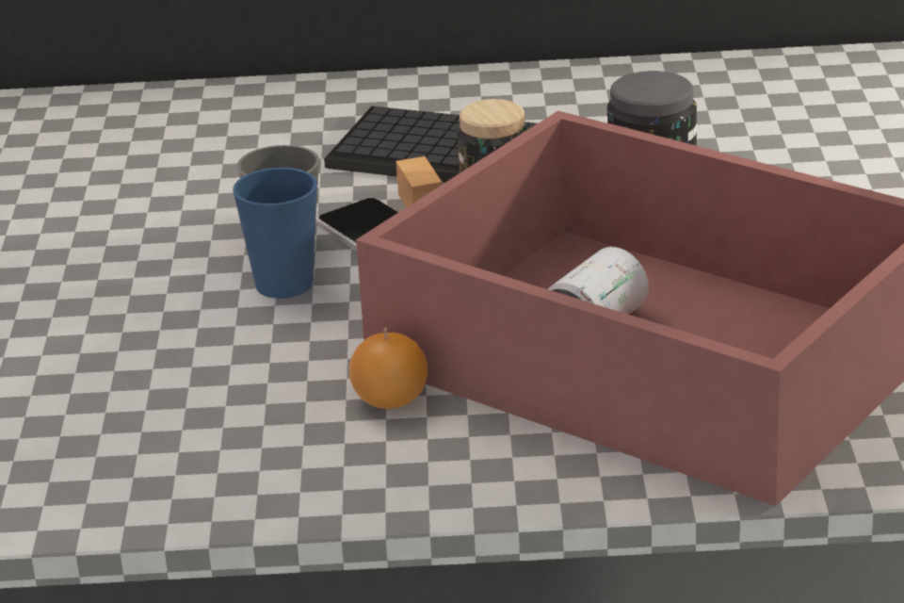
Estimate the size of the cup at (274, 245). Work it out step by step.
True span ≈ 11.9 cm
Edges: (274, 168), (274, 298)
Span in the image = 298 − 168 = 130 px
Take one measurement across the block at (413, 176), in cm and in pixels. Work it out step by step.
True span ≈ 3.9 cm
Edges: (397, 187), (430, 166)
Span in the image = √((430 − 397)² + (187 − 166)²) = 39 px
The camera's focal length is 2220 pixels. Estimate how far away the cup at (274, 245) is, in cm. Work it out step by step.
Depth = focal length × true span ÷ span in the image = 2220 × 11.9 ÷ 130 = 203.2 cm
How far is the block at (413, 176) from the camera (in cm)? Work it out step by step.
Depth = focal length × true span ÷ span in the image = 2220 × 3.9 ÷ 39 = 222.0 cm
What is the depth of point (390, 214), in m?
2.14
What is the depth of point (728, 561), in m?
2.67
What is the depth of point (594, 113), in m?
2.34
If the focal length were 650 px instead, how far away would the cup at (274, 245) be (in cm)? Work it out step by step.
Depth = focal length × true span ÷ span in the image = 650 × 11.9 ÷ 130 = 59.5 cm
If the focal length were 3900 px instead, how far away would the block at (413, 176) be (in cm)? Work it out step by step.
Depth = focal length × true span ÷ span in the image = 3900 × 3.9 ÷ 39 = 390.0 cm
